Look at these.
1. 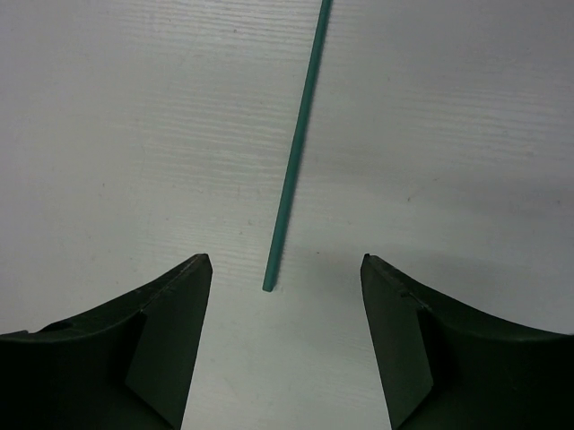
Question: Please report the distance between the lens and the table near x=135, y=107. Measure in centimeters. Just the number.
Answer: 22.0

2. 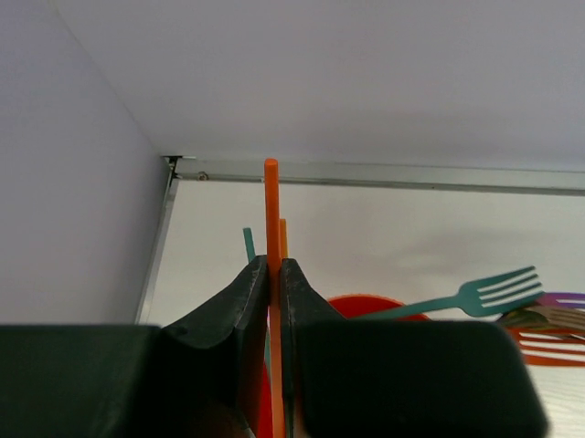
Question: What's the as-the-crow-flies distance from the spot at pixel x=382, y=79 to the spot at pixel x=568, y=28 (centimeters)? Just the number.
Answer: 12.2

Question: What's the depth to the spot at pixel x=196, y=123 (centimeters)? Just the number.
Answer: 37.1

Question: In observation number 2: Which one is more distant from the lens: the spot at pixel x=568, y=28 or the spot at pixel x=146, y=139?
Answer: spot at pixel x=146, y=139

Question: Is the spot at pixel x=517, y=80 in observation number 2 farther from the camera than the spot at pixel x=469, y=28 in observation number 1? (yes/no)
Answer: Yes.

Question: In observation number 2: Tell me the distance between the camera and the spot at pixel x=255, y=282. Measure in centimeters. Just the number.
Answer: 11.3

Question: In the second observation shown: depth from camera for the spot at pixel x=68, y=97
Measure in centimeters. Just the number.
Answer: 28.7

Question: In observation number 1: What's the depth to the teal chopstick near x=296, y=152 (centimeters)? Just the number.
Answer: 20.5

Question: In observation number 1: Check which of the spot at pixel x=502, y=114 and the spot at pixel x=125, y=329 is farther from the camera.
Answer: spot at pixel x=502, y=114

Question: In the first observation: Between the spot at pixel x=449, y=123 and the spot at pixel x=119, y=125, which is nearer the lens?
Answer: spot at pixel x=449, y=123

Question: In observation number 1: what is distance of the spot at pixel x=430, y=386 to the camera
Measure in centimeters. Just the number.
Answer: 7.5

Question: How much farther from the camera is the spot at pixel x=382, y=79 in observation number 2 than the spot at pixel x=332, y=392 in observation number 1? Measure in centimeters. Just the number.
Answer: 4.1

